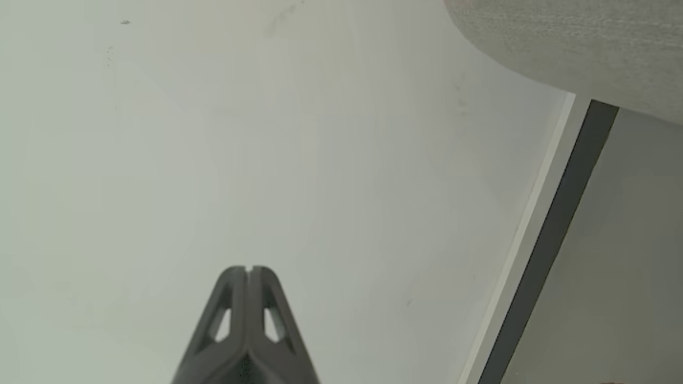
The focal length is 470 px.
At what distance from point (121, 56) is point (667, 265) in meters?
0.64

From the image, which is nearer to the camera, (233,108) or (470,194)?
(233,108)

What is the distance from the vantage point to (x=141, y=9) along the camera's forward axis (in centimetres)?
48.3

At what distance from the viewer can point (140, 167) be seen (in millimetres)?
536

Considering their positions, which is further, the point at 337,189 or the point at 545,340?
the point at 545,340

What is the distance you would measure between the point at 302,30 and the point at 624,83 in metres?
0.34

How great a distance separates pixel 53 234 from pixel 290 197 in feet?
1.01

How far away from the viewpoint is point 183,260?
589mm

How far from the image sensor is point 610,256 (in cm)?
63.7

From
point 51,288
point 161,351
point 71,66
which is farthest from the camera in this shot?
point 161,351

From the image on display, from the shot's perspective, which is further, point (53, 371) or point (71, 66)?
point (53, 371)

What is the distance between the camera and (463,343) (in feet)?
2.44

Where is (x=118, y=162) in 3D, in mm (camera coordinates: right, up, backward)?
(-267, 38, -528)

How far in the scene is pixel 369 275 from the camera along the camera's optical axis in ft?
2.17

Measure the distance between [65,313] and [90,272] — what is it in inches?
3.10

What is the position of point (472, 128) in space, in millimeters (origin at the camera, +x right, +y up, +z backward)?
(154, 76, -621)

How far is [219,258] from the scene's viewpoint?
23.56 inches

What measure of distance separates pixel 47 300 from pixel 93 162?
0.21m

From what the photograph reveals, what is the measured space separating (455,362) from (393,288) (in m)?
0.19

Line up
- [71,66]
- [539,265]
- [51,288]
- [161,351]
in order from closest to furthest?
[71,66]
[51,288]
[161,351]
[539,265]

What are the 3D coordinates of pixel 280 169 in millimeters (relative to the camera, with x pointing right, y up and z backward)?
(-77, 28, -579)

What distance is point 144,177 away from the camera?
21.31 inches

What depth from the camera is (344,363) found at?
707 mm
